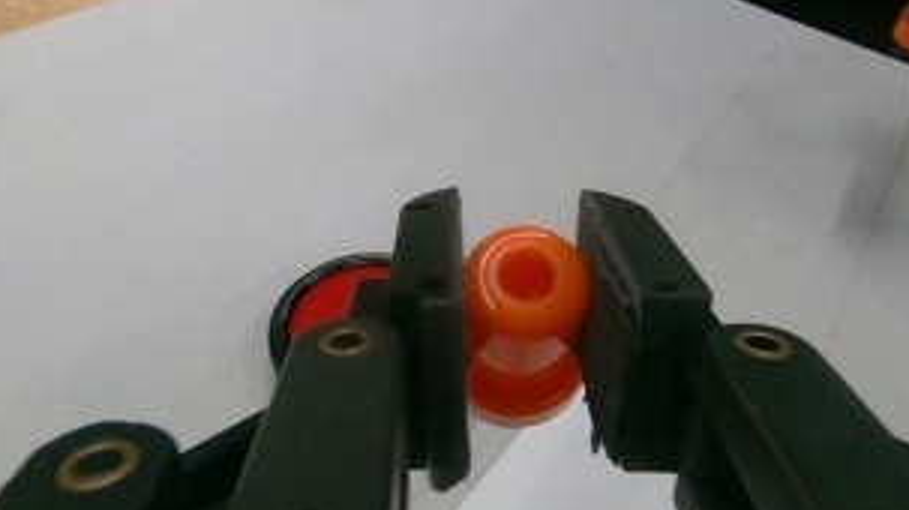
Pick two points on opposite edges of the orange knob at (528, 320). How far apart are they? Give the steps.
Physical size: about 3.1 cm
Edge pixels: (528, 229), (528, 424)
Size in the image = 424 - 229 = 195 px
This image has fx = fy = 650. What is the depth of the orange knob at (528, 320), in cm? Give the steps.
Depth = focal length * physical size / size in the image = 650 * 3.1 / 195 = 10.3 cm
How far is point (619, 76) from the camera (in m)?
0.367
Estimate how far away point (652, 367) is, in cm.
8.1
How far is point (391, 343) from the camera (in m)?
0.074
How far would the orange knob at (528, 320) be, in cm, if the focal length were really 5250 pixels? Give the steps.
Depth = focal length * physical size / size in the image = 5250 * 3.1 / 195 = 83.5 cm
